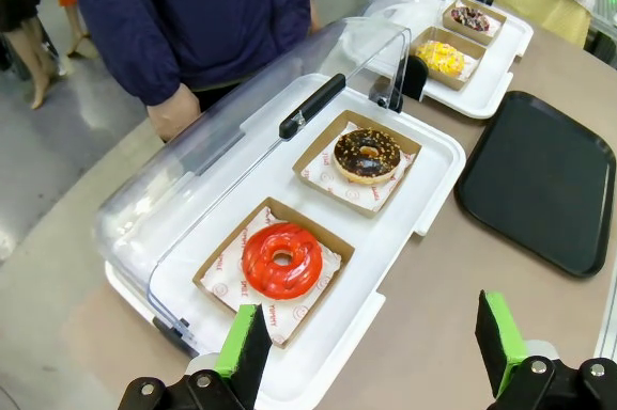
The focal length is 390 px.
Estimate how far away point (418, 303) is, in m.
0.446
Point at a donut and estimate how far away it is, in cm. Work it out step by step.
Position in the image: (279, 281)
Edge pixels: (247, 279), (318, 244)
Size in pixels = √((318 − 247)² + (279 − 244)²) = 79 px
True size ≈ 8.9 cm
Distance from the camera = focal length × true size ÷ size in pixels = 390 × 8.9 ÷ 79 = 43.9 cm
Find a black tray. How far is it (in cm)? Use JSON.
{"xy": [538, 177], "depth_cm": 58.5}
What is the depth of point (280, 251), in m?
0.431
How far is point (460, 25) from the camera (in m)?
0.779
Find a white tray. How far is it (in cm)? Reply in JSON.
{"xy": [301, 372], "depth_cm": 38.1}
